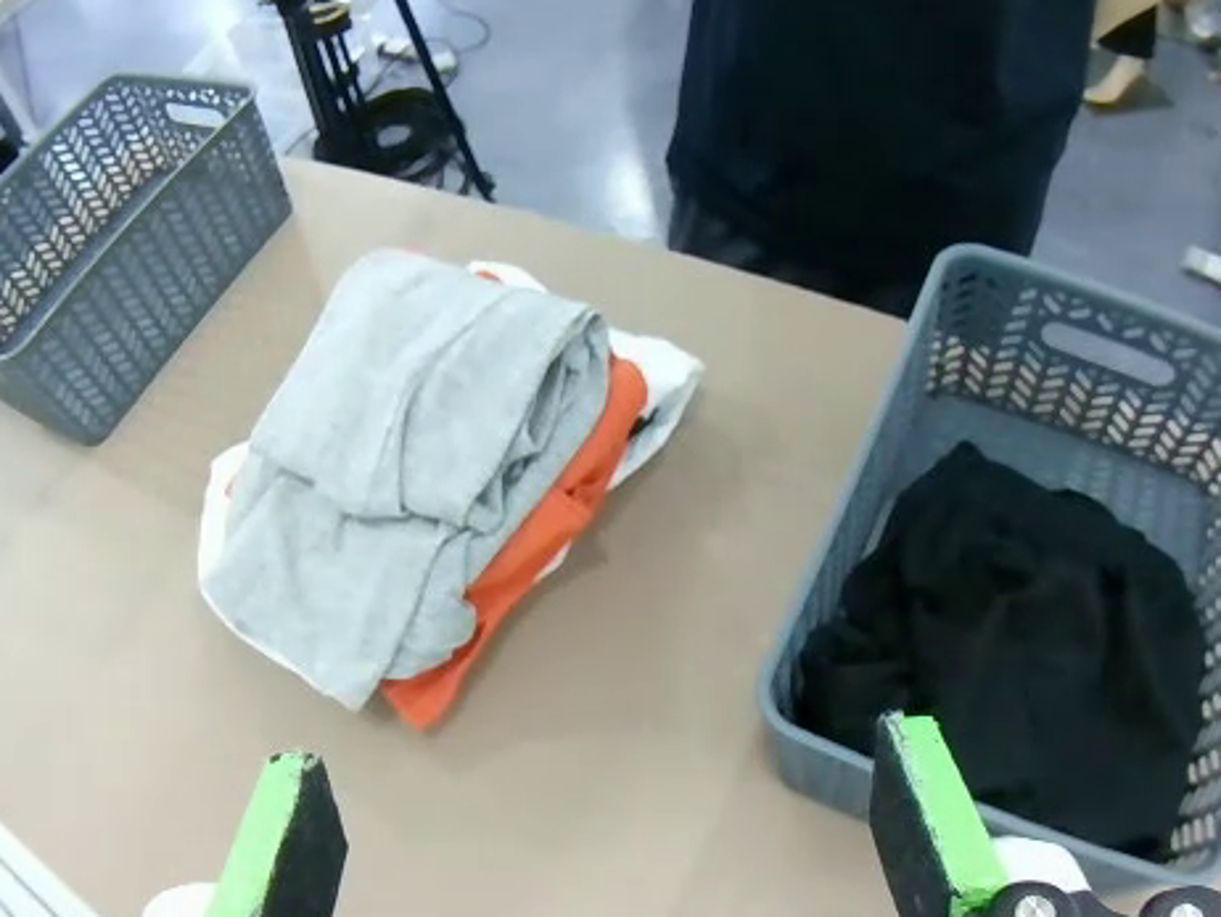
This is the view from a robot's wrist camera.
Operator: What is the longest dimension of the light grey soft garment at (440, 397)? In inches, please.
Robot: 9.4 in
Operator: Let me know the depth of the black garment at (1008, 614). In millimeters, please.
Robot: 463 mm
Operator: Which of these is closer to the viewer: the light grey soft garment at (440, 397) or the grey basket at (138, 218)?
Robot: the light grey soft garment
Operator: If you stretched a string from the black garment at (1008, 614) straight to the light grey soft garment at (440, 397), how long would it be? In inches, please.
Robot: 12.3 in
